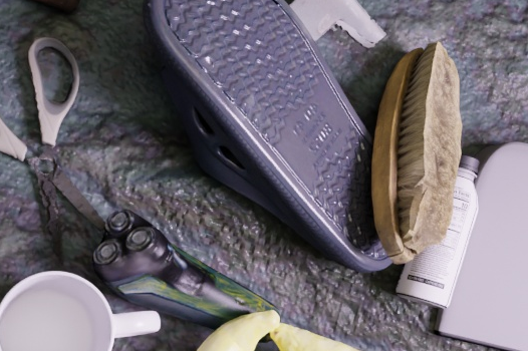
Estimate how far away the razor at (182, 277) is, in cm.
64.7
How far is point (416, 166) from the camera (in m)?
0.656
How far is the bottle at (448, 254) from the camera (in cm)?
69.7
